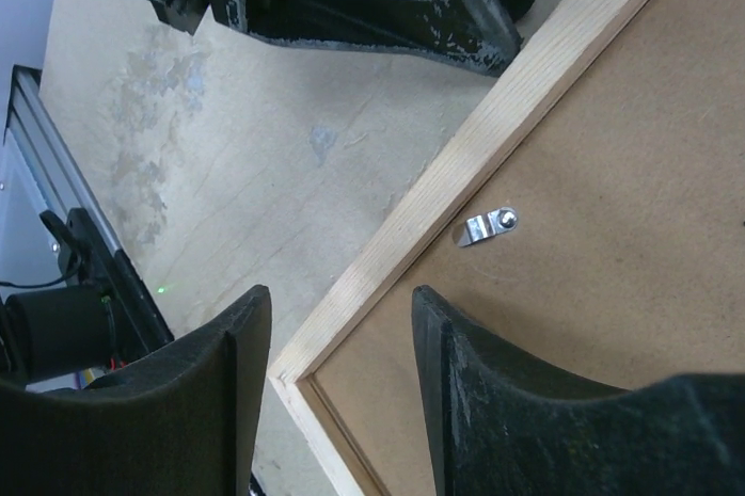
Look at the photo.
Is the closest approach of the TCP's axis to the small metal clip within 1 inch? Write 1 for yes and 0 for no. 0
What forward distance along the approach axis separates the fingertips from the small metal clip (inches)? approximately 0.7 inches
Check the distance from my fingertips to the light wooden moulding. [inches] approximately 2.7 inches
